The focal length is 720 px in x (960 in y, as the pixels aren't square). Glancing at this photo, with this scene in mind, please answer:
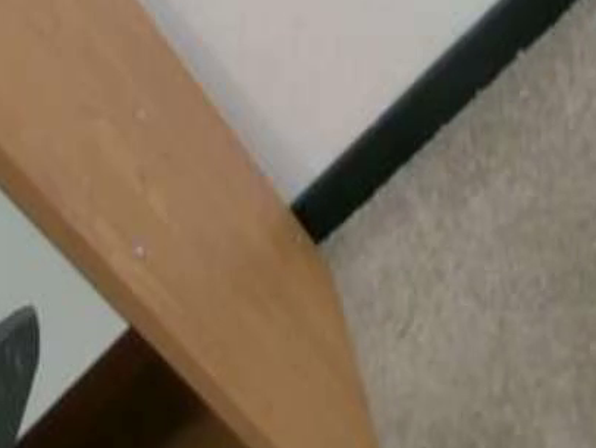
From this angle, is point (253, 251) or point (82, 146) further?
point (253, 251)

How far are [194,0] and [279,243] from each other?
0.197 meters

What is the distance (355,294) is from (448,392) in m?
0.161

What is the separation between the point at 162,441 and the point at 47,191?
388 mm

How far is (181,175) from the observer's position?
20.85 inches

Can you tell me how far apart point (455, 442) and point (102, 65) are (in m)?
0.350

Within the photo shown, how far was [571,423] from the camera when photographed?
523mm

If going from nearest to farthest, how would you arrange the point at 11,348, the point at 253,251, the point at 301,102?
the point at 11,348 < the point at 253,251 < the point at 301,102

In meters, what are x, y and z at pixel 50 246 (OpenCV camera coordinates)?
(-0.127, 0.008, 0.362)

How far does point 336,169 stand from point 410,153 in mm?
84

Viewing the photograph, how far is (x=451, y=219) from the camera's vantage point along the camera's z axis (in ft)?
2.332

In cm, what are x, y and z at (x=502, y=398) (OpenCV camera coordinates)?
(16.3, 10.4, 57.2)

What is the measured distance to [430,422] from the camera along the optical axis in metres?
0.602

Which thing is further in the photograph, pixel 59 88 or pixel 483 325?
pixel 483 325

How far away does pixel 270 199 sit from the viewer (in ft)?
2.380

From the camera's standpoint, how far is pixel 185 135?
1.918 feet

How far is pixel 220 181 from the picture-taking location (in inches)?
24.03

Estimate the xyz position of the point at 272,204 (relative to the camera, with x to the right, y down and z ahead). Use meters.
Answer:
(-0.026, -0.015, 0.720)

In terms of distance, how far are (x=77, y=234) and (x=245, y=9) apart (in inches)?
15.49

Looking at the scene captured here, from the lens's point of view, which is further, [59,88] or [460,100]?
[460,100]

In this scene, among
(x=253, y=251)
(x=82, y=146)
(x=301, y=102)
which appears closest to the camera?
(x=82, y=146)

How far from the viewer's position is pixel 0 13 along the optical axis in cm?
39.8

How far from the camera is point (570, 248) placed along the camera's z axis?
0.606 meters
